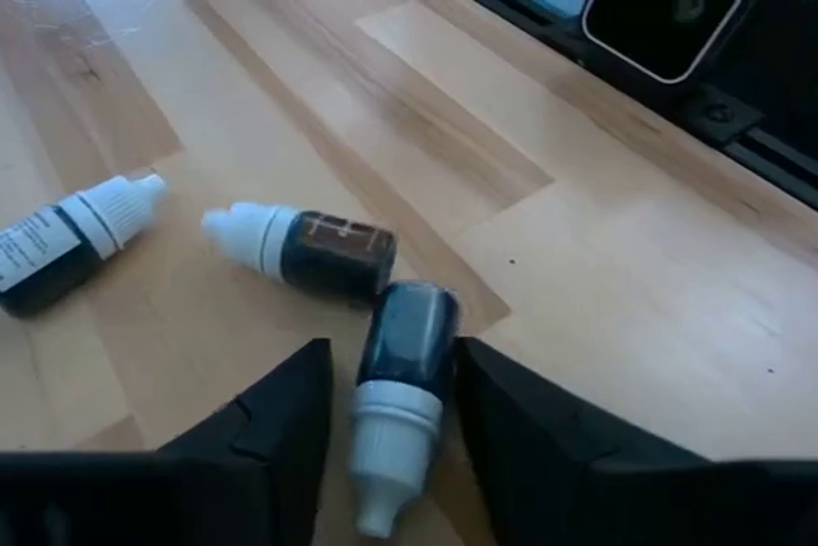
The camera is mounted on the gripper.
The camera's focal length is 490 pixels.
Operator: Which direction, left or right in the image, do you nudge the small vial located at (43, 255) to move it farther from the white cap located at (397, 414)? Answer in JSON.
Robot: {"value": "left"}
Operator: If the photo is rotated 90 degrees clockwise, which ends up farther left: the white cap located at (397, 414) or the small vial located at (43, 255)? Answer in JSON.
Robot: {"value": "the white cap"}
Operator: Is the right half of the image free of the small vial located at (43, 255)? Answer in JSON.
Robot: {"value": "yes"}
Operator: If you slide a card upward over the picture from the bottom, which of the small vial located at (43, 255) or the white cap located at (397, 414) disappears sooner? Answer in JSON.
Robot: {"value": "the white cap"}
